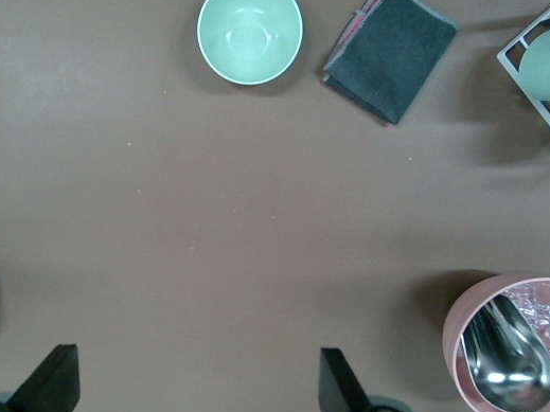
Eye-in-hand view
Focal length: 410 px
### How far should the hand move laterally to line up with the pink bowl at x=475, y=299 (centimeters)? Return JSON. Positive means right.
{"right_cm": 30.7}

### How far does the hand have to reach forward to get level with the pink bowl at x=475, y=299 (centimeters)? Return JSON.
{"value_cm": 31.1}

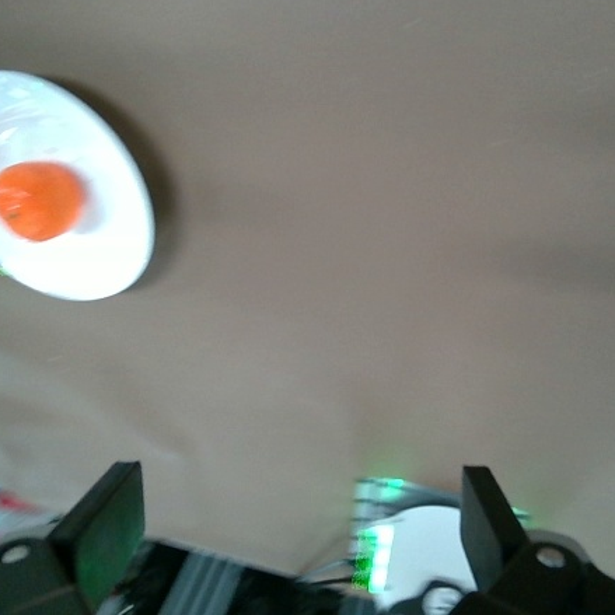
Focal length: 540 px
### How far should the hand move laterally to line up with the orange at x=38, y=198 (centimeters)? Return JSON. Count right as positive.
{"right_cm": -25.7}

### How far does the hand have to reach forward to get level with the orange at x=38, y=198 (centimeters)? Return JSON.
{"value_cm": 33.1}

